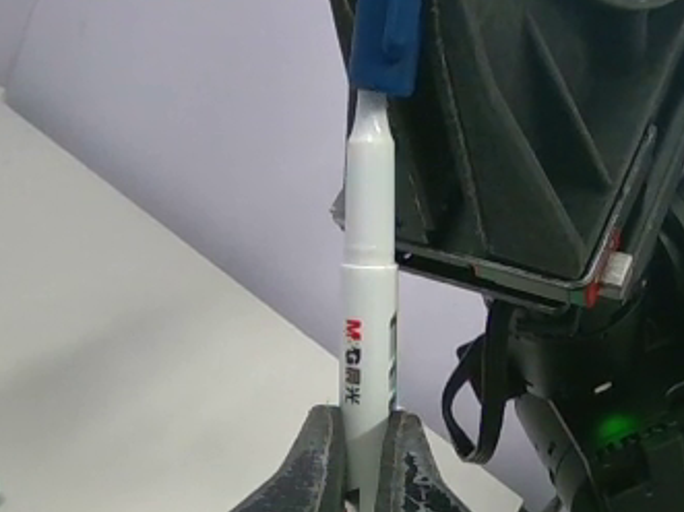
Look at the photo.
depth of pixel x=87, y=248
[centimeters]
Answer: approx. 69.7cm
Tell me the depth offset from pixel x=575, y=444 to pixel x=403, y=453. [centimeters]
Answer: approx. -16.3cm
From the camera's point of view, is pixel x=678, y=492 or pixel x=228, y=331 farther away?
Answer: pixel x=228, y=331
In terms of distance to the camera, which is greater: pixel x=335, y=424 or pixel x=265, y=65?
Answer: pixel x=265, y=65
